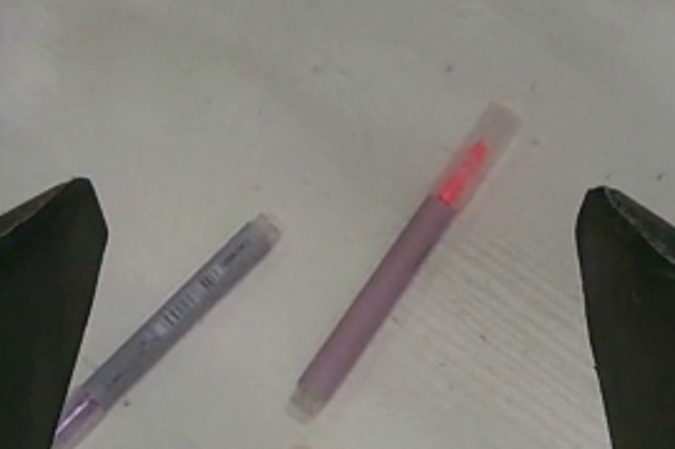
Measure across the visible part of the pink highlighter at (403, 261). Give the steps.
Actual size ≈ 12.4 cm
Edges: (298, 411), (509, 111)
Size in pixels = √((509 − 298)² + (411 − 111)²) = 367 px
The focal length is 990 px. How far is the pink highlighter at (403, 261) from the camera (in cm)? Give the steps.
Distance from the camera = focal length × actual size / size in pixels = 990 × 12.4 / 367 = 33.4 cm
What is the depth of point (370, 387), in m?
0.319
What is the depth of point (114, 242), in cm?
34.3
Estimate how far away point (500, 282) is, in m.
0.328
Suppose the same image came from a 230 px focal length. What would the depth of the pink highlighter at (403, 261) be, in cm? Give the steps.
Distance from the camera = focal length × actual size / size in pixels = 230 × 12.4 / 367 = 7.8 cm
